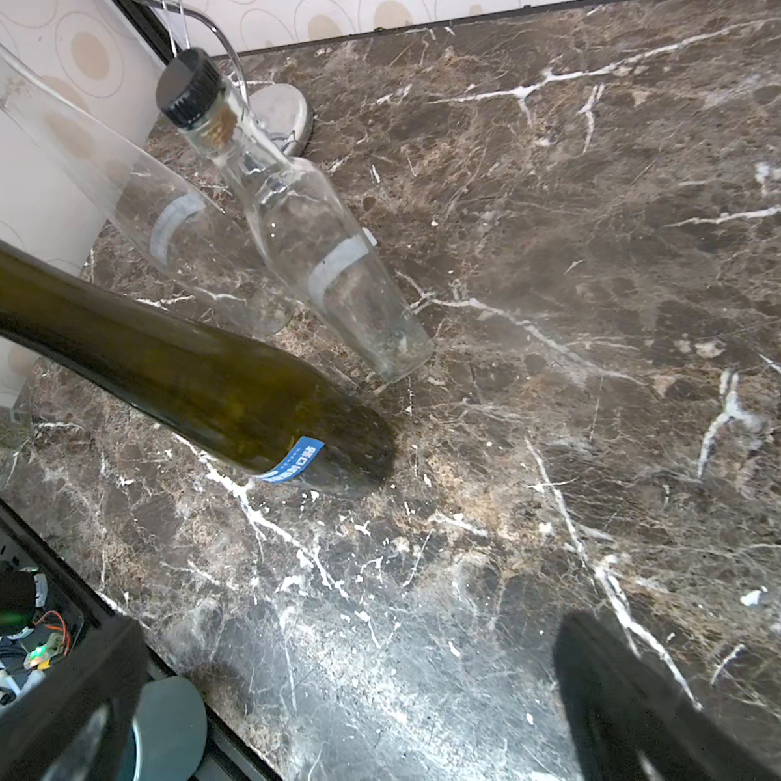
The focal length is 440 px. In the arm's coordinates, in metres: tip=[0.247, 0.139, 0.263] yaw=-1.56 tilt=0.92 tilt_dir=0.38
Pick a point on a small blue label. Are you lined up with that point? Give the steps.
Small blue label: at (292, 459)
Where the gripper would land if lowered vertically: (509, 594)
Error right in the image ≈ -0.092 m
Error up in the image ≈ 0.069 m
Image right, in the arm's axes = (cos(yaw), sin(yaw)) = (cos(-1.56), sin(-1.56)) = (0.011, -1.000)
Image up, in the arm's axes = (-sin(yaw), cos(yaw)) = (1.000, 0.011)
Move = error right × image right + error up × image up = -0.092 × (0.011, -1.000) + 0.069 × (1.000, 0.011) = (0.068, 0.093) m
New position = tip + move = (0.247, 0.139) + (0.068, 0.093) = (0.315, 0.232) m
Length of the move = √(0.068² + 0.093²) = 0.115 m
Lined up (within 0.02 m)? 0.115 ≥ 0.02, so no
